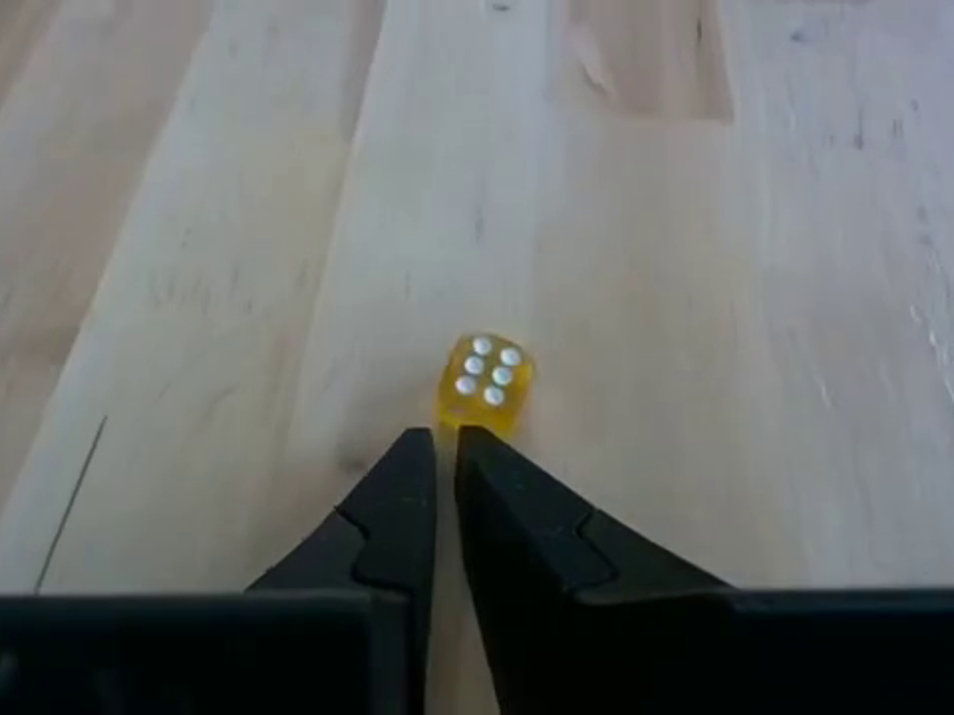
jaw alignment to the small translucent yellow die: Right: 0.4 cm, up: 1.4 cm.
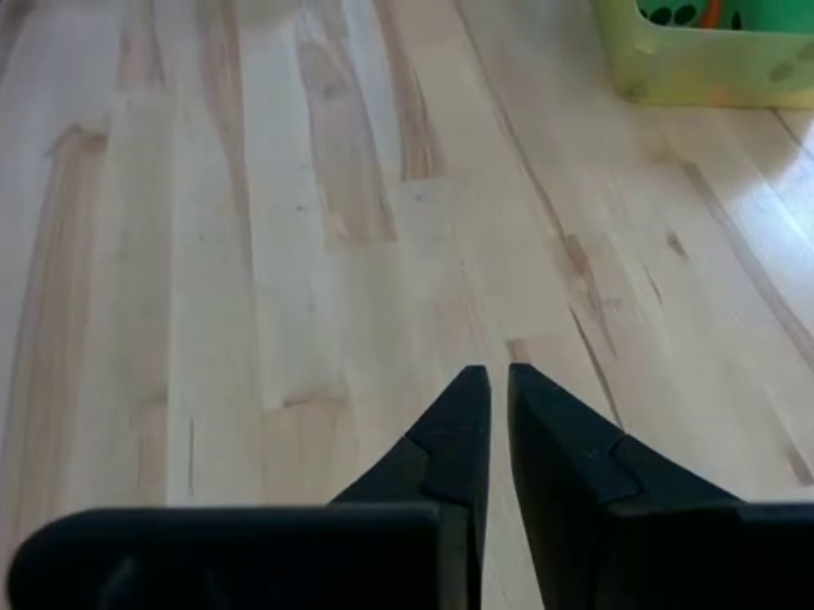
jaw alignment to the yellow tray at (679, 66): Right: 14.8 cm, up: 7.5 cm.
